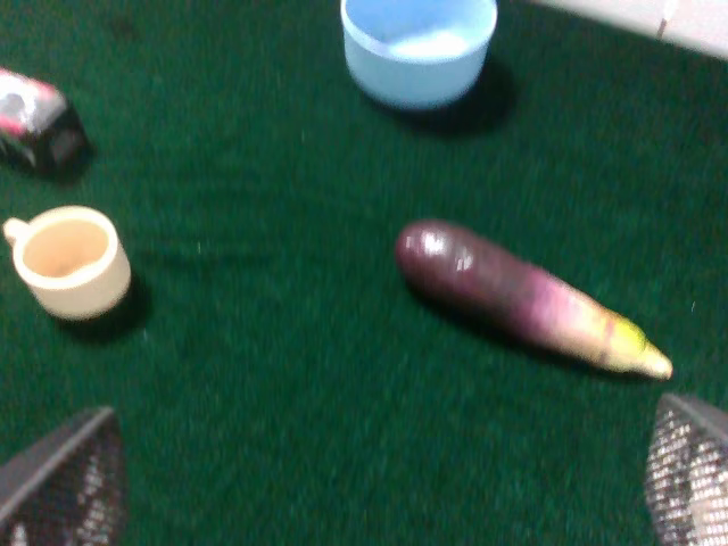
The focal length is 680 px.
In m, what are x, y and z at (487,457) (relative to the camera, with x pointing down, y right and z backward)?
(0.098, 0.068, -0.374)

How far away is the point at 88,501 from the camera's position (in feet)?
0.344

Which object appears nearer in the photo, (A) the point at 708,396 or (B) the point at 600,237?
(A) the point at 708,396

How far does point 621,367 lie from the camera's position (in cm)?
39.7

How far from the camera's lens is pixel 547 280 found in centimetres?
39.7

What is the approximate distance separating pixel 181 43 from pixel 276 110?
0.112m

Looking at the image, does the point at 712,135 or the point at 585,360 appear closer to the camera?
the point at 585,360

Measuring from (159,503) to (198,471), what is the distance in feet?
0.079

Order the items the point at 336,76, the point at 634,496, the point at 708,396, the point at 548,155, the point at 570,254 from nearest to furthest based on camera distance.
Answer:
the point at 634,496 → the point at 708,396 → the point at 570,254 → the point at 548,155 → the point at 336,76

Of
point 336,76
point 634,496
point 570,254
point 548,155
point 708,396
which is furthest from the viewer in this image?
point 336,76

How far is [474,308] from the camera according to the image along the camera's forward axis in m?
0.401

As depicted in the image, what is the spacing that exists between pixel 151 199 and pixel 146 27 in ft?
0.620

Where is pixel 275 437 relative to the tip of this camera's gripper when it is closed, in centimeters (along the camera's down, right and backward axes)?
(5.7, -5.2, -25.7)

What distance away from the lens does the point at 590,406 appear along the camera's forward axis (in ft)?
1.288

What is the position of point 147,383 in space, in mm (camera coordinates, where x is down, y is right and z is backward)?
(61, -122, -392)

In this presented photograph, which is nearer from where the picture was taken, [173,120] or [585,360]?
[585,360]

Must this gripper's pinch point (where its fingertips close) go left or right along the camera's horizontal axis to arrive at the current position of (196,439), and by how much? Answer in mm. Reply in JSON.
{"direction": "left", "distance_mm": 94}

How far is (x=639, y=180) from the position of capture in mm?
493

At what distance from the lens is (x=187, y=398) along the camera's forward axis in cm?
38.7

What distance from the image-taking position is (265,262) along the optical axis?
1.447ft

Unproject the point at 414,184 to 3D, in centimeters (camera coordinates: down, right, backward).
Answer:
(-6.5, 3.8, -48.4)

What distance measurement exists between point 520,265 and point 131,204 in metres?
0.259

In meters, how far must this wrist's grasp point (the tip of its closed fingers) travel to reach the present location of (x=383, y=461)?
0.261

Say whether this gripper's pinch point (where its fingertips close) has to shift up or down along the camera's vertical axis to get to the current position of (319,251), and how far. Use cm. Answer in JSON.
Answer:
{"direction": "up", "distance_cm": 4.7}

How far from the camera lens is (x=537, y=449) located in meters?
0.377

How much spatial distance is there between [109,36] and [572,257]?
0.403 metres

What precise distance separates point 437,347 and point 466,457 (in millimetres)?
68
